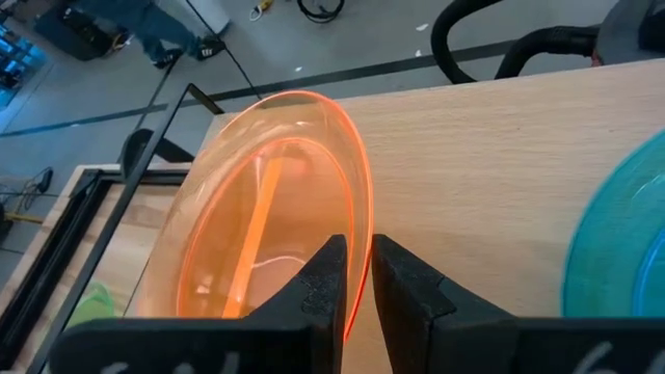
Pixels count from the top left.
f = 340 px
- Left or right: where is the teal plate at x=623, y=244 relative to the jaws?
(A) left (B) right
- B
